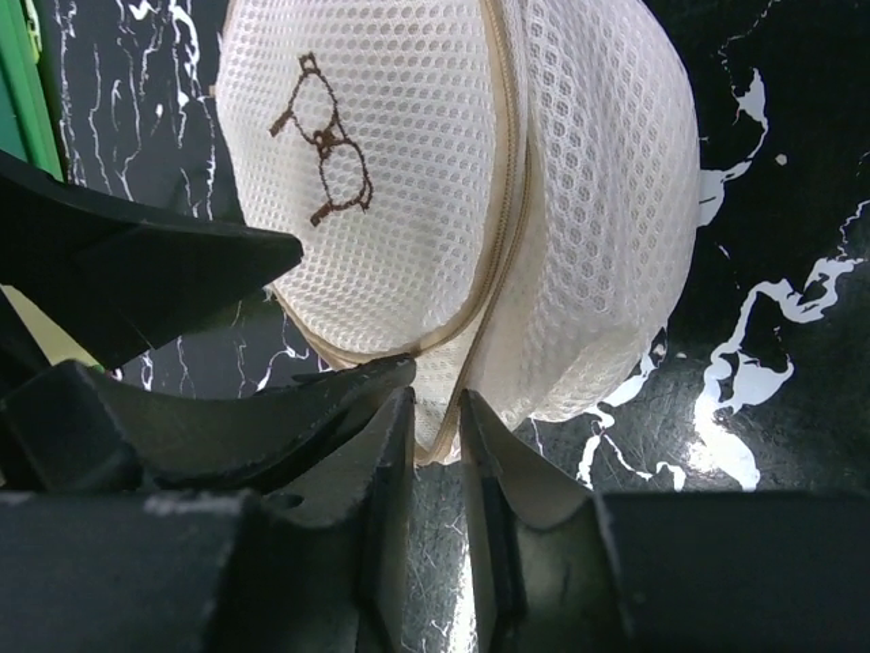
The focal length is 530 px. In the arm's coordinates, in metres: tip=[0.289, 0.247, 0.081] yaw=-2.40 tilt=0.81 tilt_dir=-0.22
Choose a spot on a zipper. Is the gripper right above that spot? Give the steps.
Zipper: at (505, 203)
Where the gripper would land: (434, 401)
Offset right in the image: about 0.017 m
Offset up in the image: about 0.054 m
Image right, in the arm's axes = (cos(yaw), sin(yaw)) = (cos(-2.40), sin(-2.40)) = (-0.737, -0.675)
Image up, in the arm's axes = (-sin(yaw), cos(yaw)) = (0.675, -0.737)
Move = offset right * image right + offset up * image up = 0.017 * (-0.737, -0.675) + 0.054 * (0.675, -0.737) = (0.024, -0.051) m
Target = tip + move = (0.289, 0.247) + (0.024, -0.051) = (0.313, 0.196) m
Length of the move = sqrt(0.024^2 + (-0.051)^2) = 0.056 m
Lined up (within 0.02 m)? 0.056 >= 0.02, so no
